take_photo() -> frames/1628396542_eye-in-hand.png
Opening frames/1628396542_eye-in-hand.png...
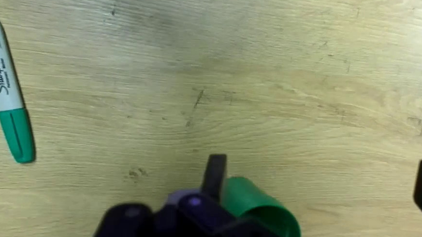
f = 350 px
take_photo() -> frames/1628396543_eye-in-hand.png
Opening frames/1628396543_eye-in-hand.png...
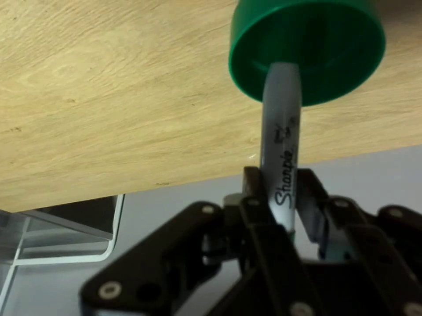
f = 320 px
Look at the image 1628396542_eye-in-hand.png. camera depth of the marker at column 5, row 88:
34.9 centimetres
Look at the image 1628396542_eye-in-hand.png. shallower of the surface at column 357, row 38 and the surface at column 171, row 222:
the surface at column 171, row 222
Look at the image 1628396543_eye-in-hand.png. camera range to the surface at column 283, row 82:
15.9 centimetres
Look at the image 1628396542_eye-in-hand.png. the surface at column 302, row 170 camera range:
42.1 centimetres
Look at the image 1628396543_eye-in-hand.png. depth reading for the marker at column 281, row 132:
15.6 centimetres
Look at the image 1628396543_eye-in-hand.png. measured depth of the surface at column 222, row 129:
40.9 centimetres
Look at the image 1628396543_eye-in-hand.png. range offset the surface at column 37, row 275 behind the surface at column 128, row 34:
105.7 centimetres
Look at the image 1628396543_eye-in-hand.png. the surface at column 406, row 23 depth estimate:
25.0 centimetres
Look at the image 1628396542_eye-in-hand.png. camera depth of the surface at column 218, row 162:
14.7 centimetres
